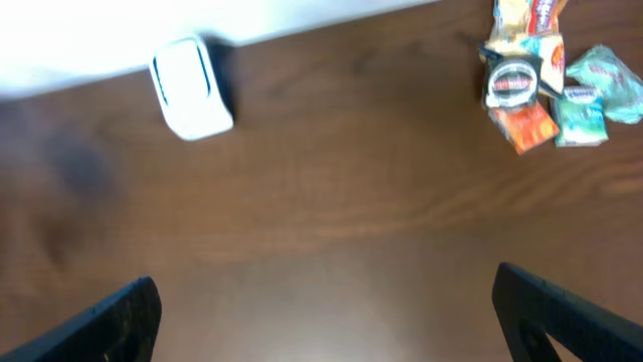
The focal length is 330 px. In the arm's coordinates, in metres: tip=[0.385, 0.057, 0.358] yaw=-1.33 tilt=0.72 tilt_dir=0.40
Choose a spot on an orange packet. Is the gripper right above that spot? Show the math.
Orange packet: at (527, 126)
Going straight down, the gripper lands at: (357, 279)
Error right in the picture: about 0.231 m
Error up in the picture: about 0.195 m
Picture right, in the arm's axes = (cos(yaw), sin(yaw)) = (cos(-1.33), sin(-1.33)) = (0.238, -0.971)
Picture up, in the arm's axes = (-sin(yaw), cos(yaw)) = (0.971, 0.238)
Move = error right * picture right + error up * picture up = 0.231 * (0.238, -0.971) + 0.195 * (0.971, 0.238) = (0.244, -0.178) m
Target = tip + move = (0.385, 0.057) + (0.244, -0.178) = (0.629, -0.121) m
Length of the move = sqrt(0.244^2 + (-0.178)^2) = 0.302 m
Lined up (within 0.02 m)? 0.302 >= 0.02, so no
